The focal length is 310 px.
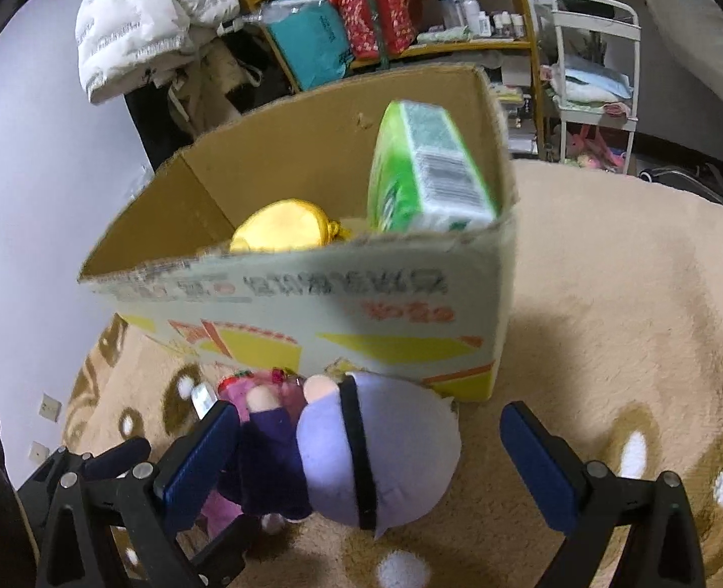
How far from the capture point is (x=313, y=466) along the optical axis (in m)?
0.096

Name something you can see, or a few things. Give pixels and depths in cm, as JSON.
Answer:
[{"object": "cardboard box", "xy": [290, 312], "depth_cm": 9.7}]

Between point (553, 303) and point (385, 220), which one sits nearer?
point (385, 220)

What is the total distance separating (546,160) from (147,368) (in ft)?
3.314

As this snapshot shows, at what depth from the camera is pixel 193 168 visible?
23.1 centimetres

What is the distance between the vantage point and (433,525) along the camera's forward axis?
0.113m

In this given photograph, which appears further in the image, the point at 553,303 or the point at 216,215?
the point at 216,215

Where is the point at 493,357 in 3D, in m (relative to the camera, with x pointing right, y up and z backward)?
(0.044, -0.021, -0.096)

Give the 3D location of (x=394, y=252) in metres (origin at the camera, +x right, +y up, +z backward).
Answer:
(0.007, 0.008, -0.063)

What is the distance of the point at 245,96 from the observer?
821 mm

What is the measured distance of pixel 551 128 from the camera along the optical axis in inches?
26.97

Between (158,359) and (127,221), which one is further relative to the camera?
(158,359)

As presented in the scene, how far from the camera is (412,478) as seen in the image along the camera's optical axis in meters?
0.094

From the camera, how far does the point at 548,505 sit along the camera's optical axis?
0.193ft

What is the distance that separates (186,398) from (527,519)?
0.236 meters

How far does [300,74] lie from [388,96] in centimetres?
76.9

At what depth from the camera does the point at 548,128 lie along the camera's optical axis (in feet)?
2.208

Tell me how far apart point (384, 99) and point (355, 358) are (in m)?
0.149
